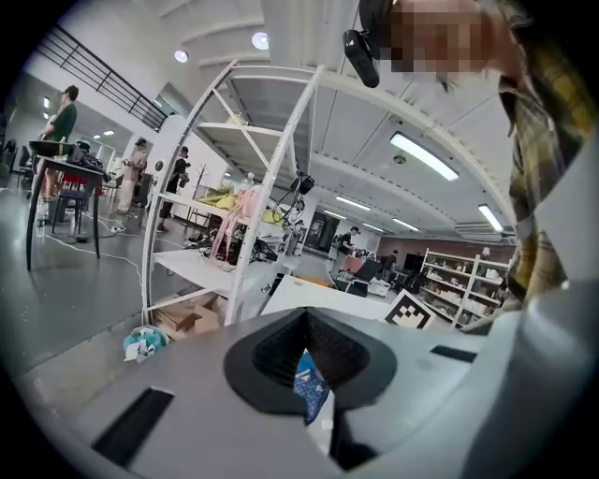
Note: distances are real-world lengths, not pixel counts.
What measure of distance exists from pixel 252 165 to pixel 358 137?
2.022 m

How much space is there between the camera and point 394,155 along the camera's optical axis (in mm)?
2072

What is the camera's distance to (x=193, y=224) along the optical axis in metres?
3.208

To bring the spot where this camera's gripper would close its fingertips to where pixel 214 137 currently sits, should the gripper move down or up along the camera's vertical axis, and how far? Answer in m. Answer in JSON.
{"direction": "up", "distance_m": 0.671}

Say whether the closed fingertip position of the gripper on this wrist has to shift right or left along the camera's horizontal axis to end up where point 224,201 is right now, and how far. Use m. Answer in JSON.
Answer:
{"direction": "left", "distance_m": 0.408}

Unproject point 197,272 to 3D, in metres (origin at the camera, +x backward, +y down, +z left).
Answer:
(-0.649, 0.195, 0.560)

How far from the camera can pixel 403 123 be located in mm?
1345

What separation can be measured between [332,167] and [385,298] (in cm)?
375.8

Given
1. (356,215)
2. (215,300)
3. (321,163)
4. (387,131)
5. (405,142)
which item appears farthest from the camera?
(356,215)

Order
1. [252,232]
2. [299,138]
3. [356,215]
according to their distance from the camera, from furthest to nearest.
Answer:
[356,215]
[299,138]
[252,232]

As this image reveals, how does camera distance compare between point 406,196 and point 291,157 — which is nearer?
point 291,157

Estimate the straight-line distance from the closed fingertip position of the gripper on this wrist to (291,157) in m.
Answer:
0.771

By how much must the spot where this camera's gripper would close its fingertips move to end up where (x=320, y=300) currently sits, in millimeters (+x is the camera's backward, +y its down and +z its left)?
(-529, 255, -81)

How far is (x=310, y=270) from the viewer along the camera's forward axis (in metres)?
1.588

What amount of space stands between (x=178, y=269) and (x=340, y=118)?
260.8cm

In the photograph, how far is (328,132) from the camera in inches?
84.86

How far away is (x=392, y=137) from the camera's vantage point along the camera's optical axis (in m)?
1.380

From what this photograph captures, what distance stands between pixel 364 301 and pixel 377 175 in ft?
10.342

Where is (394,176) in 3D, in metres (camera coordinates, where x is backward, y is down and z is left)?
(-2.681, -1.343, -2.055)

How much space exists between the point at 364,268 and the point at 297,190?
187.7 centimetres

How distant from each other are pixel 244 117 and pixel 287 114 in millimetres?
414

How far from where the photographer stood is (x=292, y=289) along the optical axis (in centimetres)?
67.5

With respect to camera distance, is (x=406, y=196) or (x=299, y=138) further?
(x=406, y=196)

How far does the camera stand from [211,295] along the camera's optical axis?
2.405 ft

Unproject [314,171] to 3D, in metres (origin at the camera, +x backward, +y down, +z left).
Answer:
(-3.844, -1.871, -0.344)

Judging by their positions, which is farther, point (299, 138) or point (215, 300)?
point (299, 138)

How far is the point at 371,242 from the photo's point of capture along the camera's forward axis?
16.289 feet
